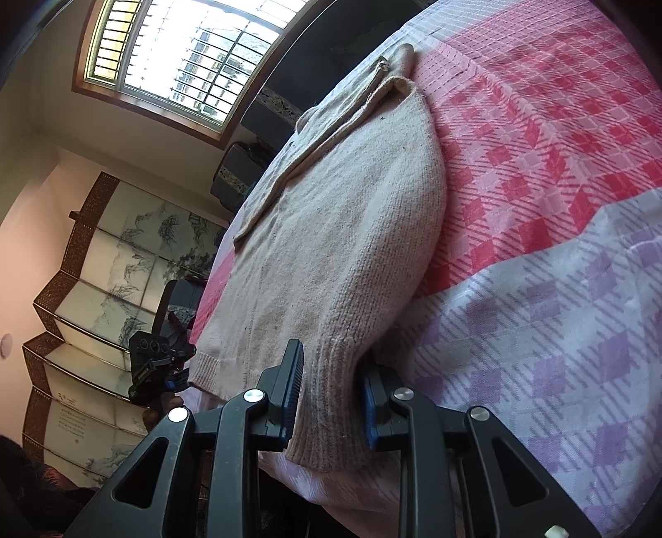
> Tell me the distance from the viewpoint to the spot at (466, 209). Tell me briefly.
The camera is 0.11 m from the spot at (466, 209).
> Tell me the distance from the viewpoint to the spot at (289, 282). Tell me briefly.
The camera is 0.23 m from the spot at (289, 282).
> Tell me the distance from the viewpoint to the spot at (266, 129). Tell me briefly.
The camera is 1.36 m from the spot at (266, 129).
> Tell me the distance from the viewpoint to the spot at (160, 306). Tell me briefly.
The camera is 1.64 m from the spot at (160, 306).
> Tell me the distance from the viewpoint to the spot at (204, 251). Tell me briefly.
The camera is 2.16 m from the spot at (204, 251).
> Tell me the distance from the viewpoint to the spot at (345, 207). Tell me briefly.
The camera is 0.19 m from the spot at (345, 207).
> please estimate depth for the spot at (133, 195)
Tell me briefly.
Maybe 1.74 m.
